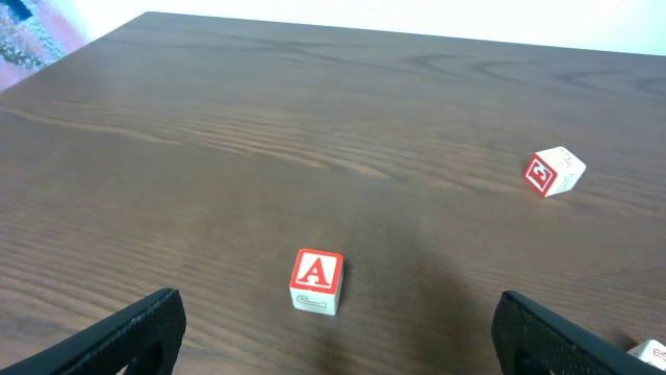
(1) Camera-to-spot at pixel 174,76 range? Roughly is fine. Don't use digits.
Solution: forty-six centimetres
(2) Which is further into the scene, the spot at pixel 221,67 or the spot at pixel 57,190?
Solution: the spot at pixel 221,67
(3) which one is more distant the spot at pixel 433,16 or the spot at pixel 599,317
Solution: the spot at pixel 433,16
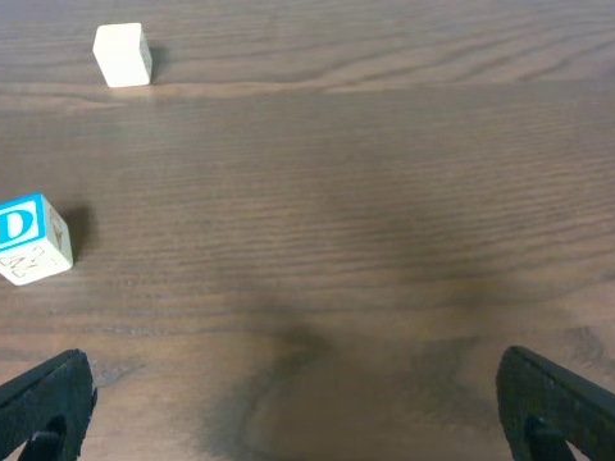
(4) Camera-to-spot at pixel 388,49 range? Roughly is fine. Don't use digits.
Solution: thirty-two centimetres
(5) Which is further into the scene, the spot at pixel 315,105 or the spot at pixel 427,201?
Solution: the spot at pixel 315,105
(6) which one is more distant the spot at pixel 510,436 or the spot at pixel 95,206
Solution: the spot at pixel 95,206
